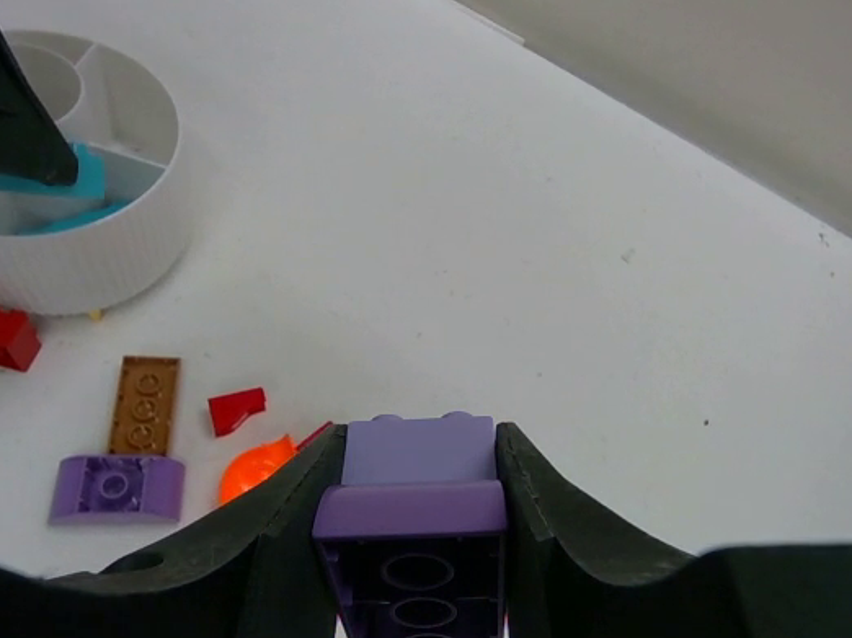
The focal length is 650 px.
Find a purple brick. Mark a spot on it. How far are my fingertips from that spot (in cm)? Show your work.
Where the fingertips would meet: at (424, 437), depth ≈ 14.9 cm
Purple brick: at (102, 488), depth ≈ 32.6 cm
Forward = object depth - fingertip depth = 32.6 - 14.9 = 17.7 cm
Right of the fingertips ≈ -17.1 cm
Down from the fingertips ≈ 4.9 cm
Distance = √(forward² + right² + down²) = √(17.7² + (-17.1)² + 4.9²) = 25.1 cm
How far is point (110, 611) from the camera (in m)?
0.045
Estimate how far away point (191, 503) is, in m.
0.353
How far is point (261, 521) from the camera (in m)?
0.089
